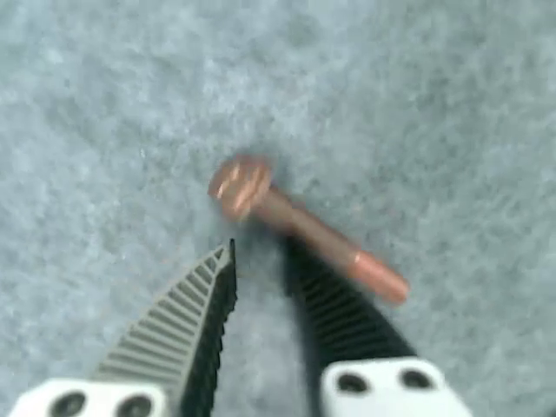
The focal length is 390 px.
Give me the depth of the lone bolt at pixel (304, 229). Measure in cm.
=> about 12.7 cm
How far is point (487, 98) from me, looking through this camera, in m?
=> about 0.128 m
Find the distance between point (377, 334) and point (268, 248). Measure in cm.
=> about 5.5 cm
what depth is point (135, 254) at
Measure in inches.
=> about 5.4 in
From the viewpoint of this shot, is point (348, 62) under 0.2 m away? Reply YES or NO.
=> YES
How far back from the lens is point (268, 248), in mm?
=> about 136 mm
